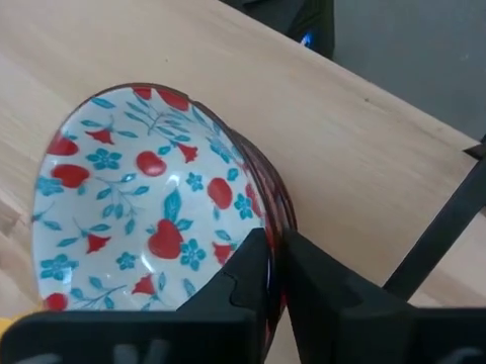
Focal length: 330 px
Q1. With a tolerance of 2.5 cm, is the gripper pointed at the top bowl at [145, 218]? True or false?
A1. false

